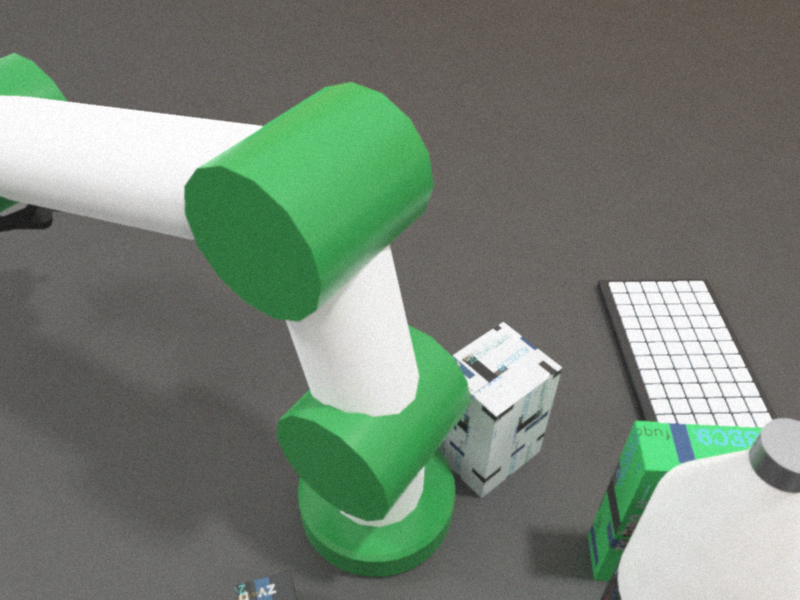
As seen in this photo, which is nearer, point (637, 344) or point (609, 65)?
point (637, 344)

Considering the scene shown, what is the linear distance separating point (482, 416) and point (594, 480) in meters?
0.160

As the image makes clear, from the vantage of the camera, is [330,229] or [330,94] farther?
[330,94]

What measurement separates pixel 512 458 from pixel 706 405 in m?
0.215

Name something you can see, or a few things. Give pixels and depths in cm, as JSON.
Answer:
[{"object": "box", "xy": [500, 408], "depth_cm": 56.6}]

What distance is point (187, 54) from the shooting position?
1269mm

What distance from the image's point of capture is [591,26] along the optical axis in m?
1.378

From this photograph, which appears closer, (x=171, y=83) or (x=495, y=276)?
(x=495, y=276)

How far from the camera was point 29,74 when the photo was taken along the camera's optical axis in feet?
1.835

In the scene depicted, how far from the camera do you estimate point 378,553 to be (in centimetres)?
57.3

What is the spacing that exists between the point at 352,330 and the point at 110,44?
109.0 cm

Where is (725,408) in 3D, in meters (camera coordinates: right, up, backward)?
(0.321, -0.107, -0.704)

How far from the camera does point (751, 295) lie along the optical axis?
2.773ft

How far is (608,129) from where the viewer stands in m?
1.108

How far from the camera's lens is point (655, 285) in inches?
32.69

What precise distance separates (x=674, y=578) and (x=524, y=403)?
0.758 ft

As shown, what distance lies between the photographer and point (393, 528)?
0.589 m

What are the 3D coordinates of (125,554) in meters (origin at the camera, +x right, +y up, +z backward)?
(-0.233, -0.216, -0.606)
